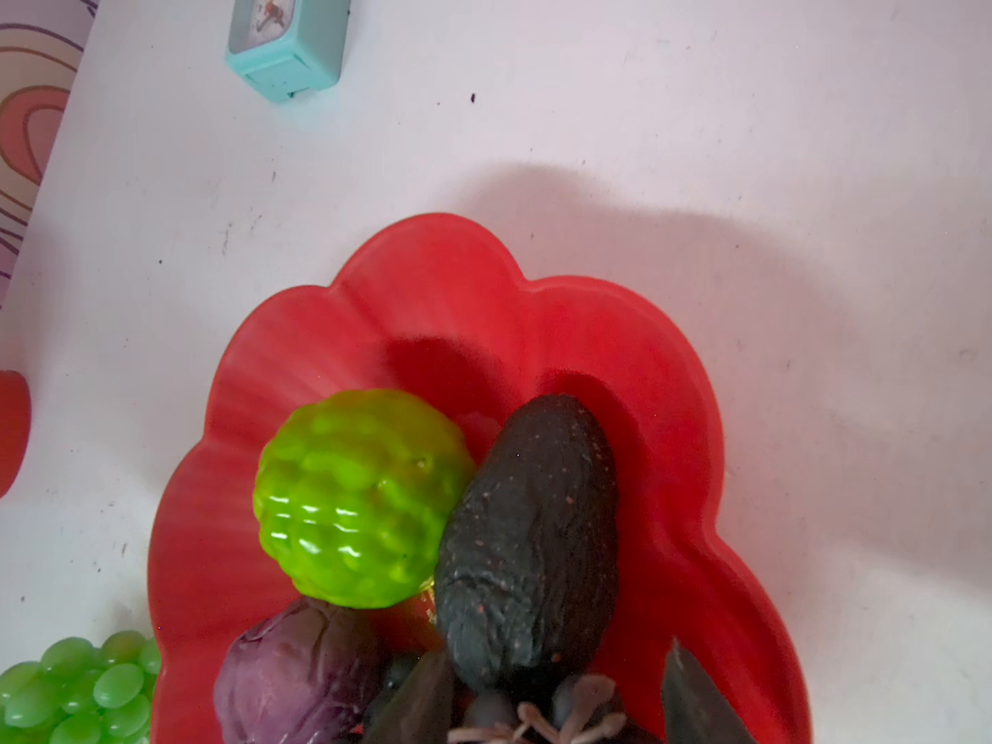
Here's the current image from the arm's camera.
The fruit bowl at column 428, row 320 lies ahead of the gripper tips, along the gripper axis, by 12.5cm.
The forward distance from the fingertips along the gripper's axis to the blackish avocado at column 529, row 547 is 3.6cm.
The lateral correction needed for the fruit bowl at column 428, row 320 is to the left.
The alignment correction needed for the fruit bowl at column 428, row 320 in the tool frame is 5.7cm left and 3.4cm up.
